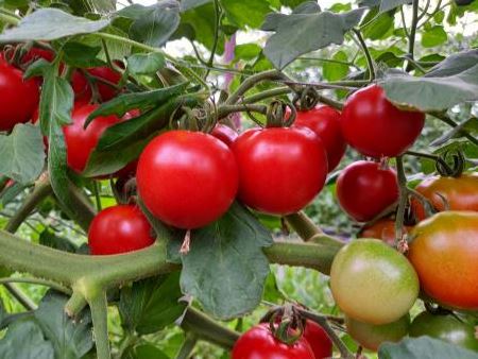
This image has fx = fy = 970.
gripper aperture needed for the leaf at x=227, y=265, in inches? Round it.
It's about 2in across.
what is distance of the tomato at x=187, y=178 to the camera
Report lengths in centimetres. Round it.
59cm.
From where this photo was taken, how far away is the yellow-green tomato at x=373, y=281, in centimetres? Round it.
Its depth is about 60cm.
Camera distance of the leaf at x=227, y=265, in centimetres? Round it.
Looks like 60cm.
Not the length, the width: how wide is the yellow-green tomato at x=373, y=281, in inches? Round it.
Just about 2in.
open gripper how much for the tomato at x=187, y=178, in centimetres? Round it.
About 6cm.
